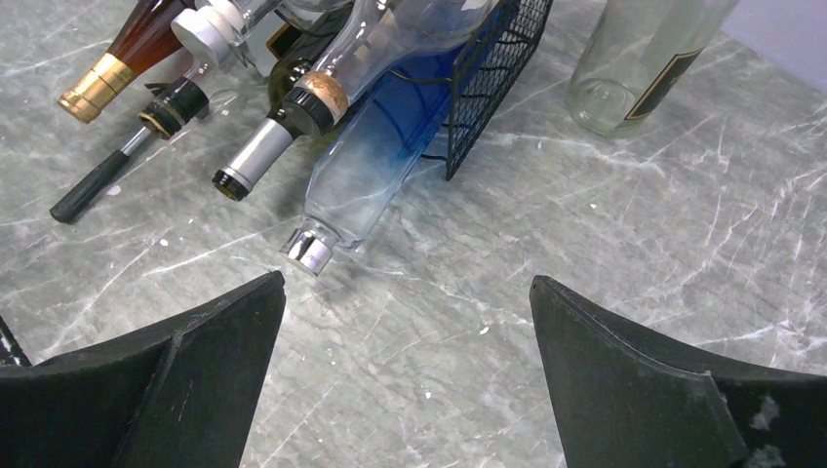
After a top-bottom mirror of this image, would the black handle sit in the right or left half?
left

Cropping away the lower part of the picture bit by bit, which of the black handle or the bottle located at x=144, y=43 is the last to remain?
the bottle

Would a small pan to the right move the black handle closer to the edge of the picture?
yes

